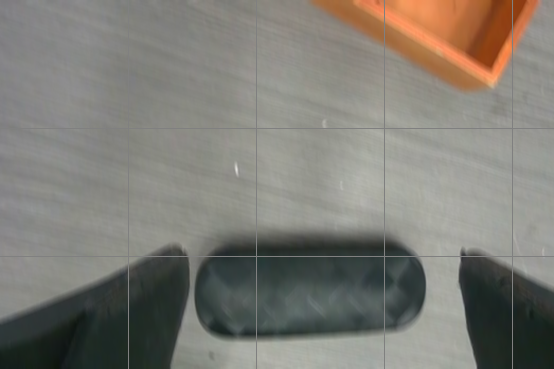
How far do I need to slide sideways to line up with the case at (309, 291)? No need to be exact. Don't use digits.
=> Left one centimetre.
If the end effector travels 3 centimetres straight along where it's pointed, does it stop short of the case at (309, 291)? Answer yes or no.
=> Yes.
